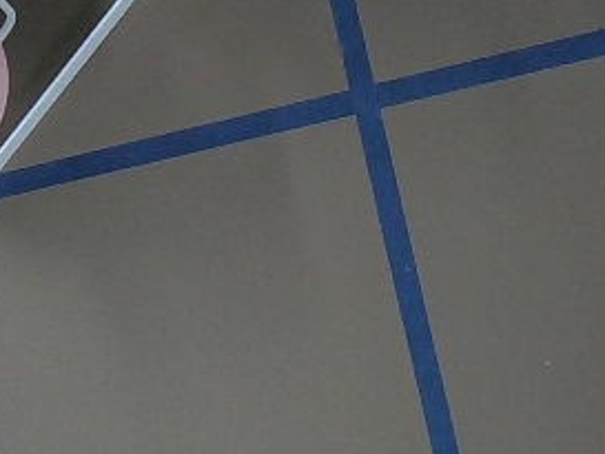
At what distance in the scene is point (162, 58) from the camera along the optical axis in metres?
0.404

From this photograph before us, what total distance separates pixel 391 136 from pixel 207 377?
0.389 feet

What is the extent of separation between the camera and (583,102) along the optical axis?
0.402m

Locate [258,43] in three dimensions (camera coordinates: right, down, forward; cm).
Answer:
(-1.7, -7.2, 40.3)

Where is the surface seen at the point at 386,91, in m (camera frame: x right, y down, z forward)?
(0.032, -0.052, 0.403)

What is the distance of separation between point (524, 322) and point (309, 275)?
0.275 feet

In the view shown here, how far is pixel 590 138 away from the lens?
40.2cm

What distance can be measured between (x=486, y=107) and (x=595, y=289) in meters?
0.081

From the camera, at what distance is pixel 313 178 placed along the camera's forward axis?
1.323 feet

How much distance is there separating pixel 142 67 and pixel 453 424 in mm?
184

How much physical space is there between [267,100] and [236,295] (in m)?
0.077

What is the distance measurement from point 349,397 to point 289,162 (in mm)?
94

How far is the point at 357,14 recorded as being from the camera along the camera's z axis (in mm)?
403

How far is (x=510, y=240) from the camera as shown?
40.2 centimetres

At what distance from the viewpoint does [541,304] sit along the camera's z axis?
402 mm

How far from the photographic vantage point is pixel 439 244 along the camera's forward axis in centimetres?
40.3

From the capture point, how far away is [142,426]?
1.327ft

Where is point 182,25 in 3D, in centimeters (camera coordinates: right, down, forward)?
(-4.7, -7.9, 40.4)
